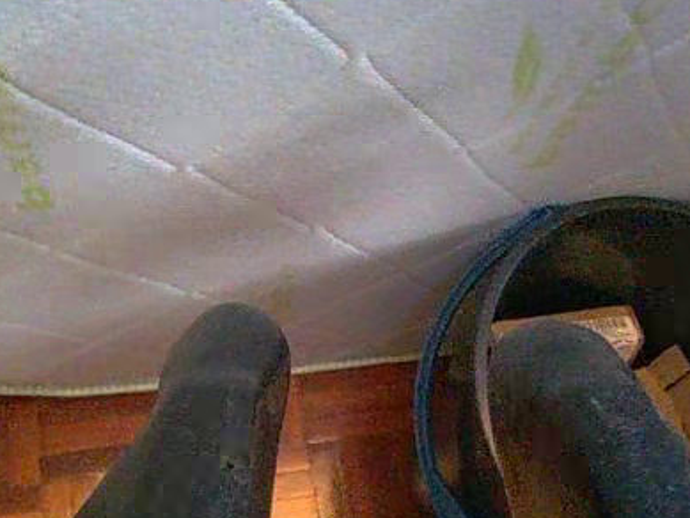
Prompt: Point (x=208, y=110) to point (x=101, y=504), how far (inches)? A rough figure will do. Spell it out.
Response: eleven inches

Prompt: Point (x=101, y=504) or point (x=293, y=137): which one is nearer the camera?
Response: point (x=101, y=504)

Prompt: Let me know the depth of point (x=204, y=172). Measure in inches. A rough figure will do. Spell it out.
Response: fifteen inches

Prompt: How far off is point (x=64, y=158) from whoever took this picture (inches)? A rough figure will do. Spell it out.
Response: fourteen inches

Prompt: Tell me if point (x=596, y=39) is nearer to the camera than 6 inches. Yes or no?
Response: no

